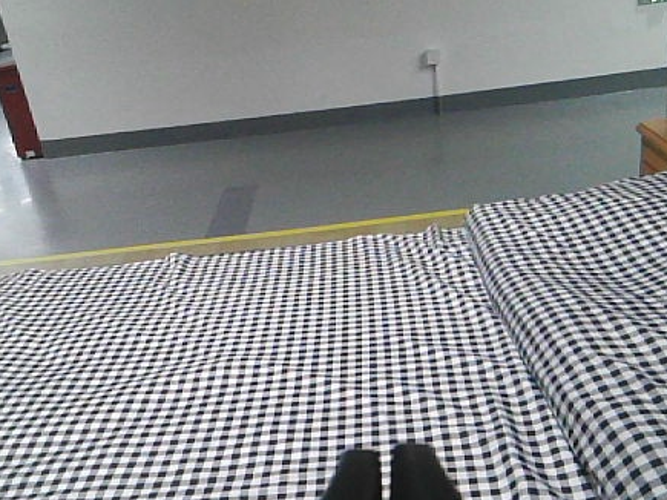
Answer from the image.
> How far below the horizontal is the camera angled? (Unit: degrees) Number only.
21
